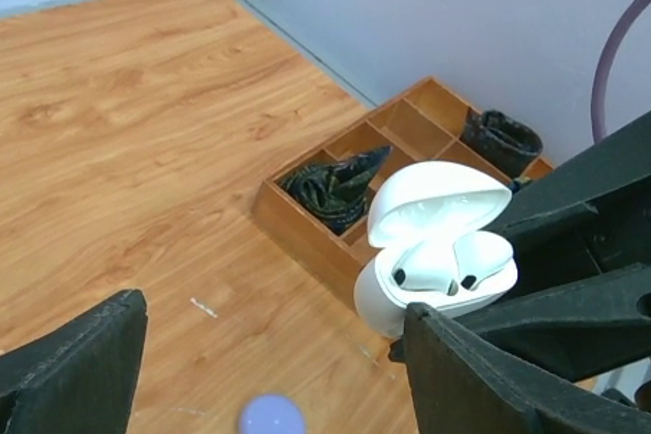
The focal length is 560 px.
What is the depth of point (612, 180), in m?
0.187
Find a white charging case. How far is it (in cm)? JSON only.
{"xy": [447, 200], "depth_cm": 15.4}
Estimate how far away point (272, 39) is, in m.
0.762
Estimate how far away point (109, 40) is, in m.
0.650
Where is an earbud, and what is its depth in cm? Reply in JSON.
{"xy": [483, 253], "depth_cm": 15.6}
